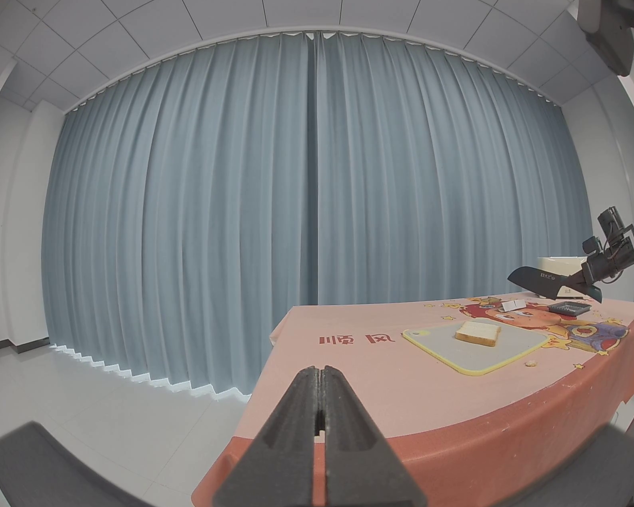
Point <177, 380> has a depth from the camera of 114.8 centimetres.
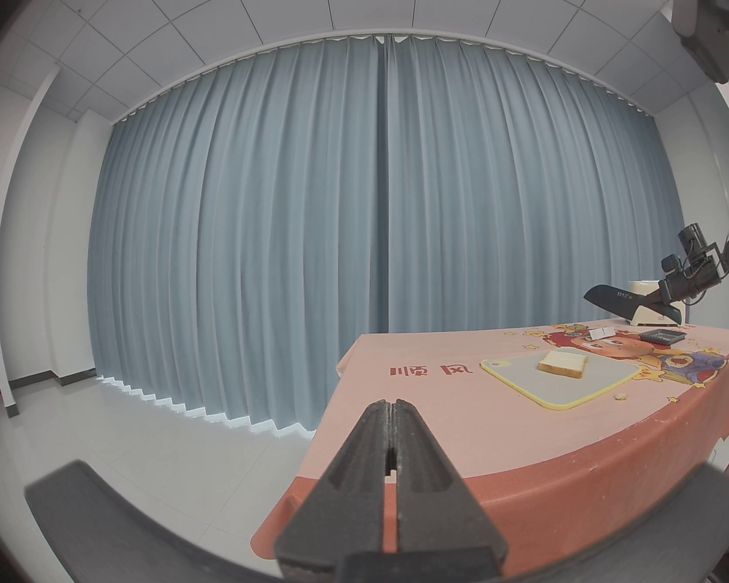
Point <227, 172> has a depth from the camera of 124.3 centimetres.
